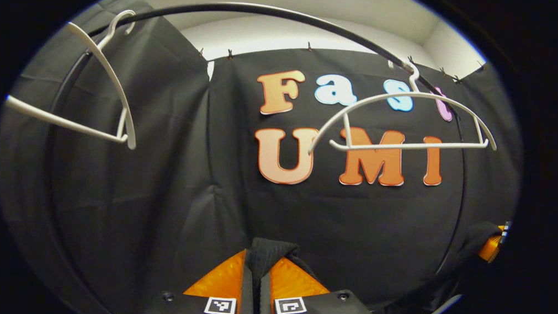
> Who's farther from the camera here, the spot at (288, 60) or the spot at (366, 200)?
the spot at (288, 60)
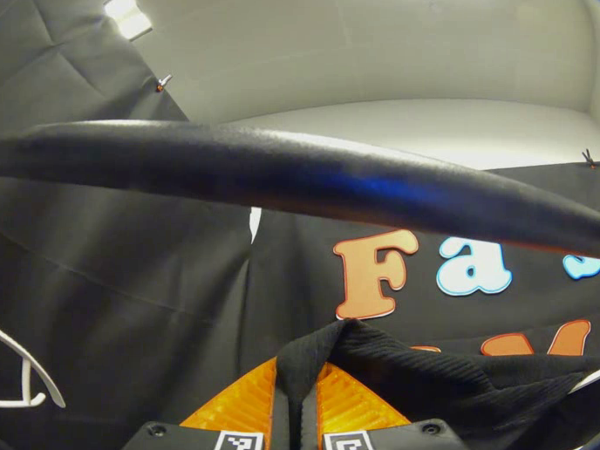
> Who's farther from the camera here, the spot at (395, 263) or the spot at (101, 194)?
the spot at (395, 263)
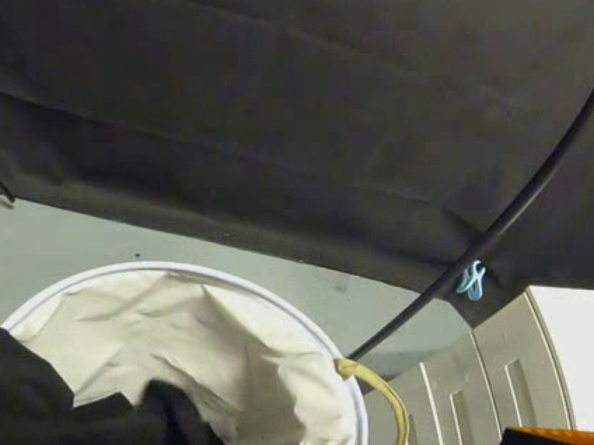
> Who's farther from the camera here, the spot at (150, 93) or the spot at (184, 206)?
the spot at (184, 206)
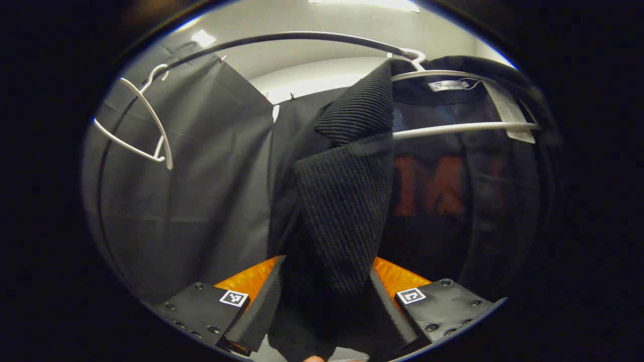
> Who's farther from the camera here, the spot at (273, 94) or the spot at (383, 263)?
the spot at (273, 94)
